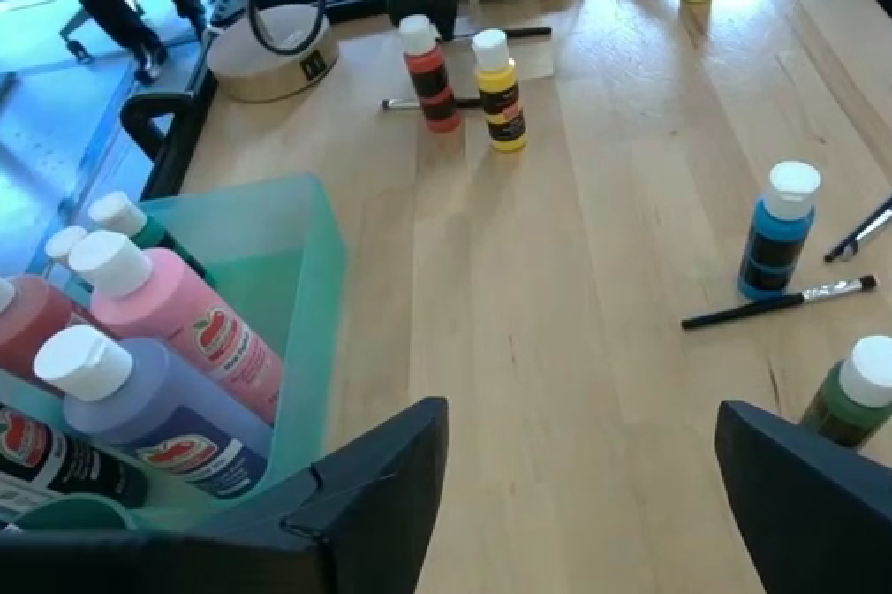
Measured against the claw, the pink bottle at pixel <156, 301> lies left.
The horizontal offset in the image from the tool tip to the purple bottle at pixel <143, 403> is 7 in left.
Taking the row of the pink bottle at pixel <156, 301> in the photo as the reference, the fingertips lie below it.
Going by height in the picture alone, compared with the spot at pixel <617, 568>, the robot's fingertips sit higher.
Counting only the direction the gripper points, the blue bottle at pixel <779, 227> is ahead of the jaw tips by 9 in.
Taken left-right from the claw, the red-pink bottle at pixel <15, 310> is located 11 in left.
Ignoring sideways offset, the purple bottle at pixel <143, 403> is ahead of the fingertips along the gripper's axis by 5 in.
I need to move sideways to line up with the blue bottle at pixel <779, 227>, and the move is 5 in right.
